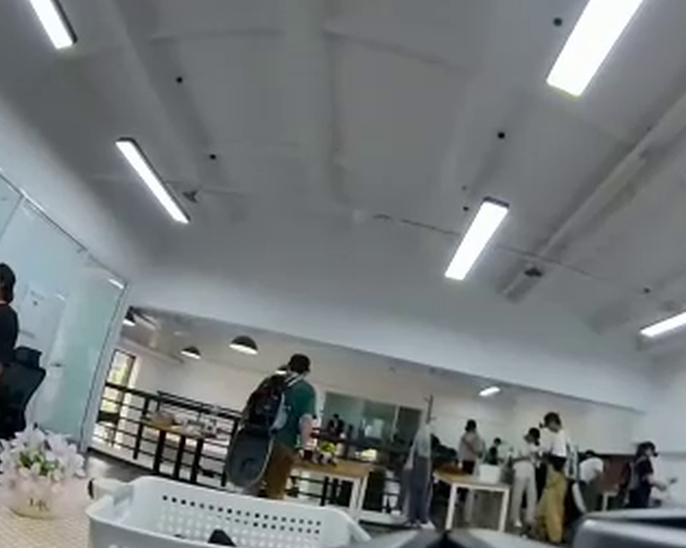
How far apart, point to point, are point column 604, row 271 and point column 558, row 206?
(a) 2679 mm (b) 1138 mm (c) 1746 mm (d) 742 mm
b
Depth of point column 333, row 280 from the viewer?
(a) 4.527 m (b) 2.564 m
a
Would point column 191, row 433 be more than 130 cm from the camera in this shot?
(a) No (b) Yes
b
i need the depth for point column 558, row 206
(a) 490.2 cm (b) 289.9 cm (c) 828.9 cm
b
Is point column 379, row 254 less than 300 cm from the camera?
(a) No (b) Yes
a
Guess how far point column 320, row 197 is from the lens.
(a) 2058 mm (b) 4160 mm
b
